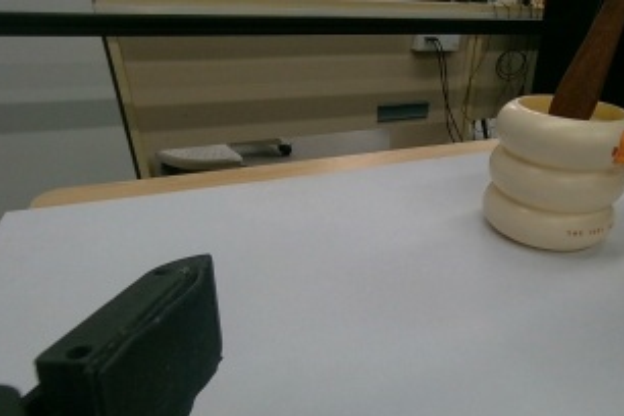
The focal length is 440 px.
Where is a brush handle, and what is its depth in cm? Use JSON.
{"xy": [580, 86], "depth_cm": 32.0}
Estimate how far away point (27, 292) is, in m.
0.271
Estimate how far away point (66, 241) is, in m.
0.324
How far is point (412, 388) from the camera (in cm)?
22.0
